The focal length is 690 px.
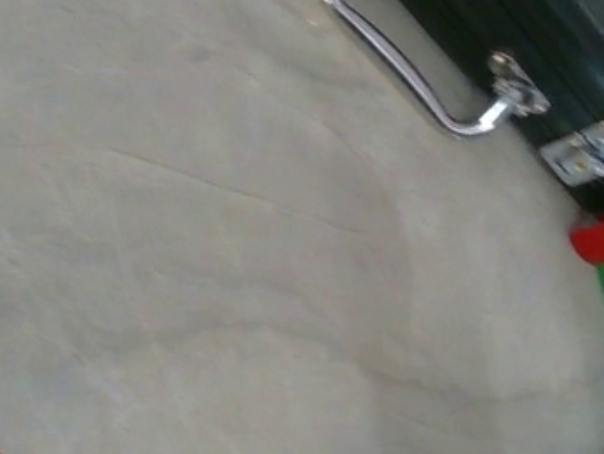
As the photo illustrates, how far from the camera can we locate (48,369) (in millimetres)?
193

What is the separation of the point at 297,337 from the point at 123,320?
0.062 m

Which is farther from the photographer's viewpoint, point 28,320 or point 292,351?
point 292,351

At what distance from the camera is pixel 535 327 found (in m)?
0.313

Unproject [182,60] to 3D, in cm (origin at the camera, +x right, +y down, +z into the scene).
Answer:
(-4.2, -5.9, 24.4)

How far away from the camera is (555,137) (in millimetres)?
320

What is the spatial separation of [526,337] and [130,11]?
0.215 m

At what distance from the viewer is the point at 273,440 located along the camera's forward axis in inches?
8.84

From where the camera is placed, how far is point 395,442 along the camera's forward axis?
0.252m

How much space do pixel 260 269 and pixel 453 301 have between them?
93 millimetres

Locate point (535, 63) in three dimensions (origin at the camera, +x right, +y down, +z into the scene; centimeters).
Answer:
(10.3, -7.2, 29.6)

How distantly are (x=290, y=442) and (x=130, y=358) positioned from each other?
0.201ft

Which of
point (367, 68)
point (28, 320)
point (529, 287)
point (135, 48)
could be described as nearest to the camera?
point (28, 320)

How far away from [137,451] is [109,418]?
13 mm

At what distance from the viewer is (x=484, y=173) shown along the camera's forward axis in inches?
12.65

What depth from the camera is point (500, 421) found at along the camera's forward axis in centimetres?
28.4

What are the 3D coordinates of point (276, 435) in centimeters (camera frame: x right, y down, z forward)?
(-0.8, 6.8, 22.6)

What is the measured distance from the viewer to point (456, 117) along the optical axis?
320 mm

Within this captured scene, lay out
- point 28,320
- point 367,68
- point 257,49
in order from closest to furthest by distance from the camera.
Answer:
point 28,320
point 257,49
point 367,68

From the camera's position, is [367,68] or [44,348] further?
[367,68]

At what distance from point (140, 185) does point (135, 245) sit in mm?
20

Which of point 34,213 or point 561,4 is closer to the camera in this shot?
point 34,213

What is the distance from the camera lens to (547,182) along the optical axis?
0.349 metres
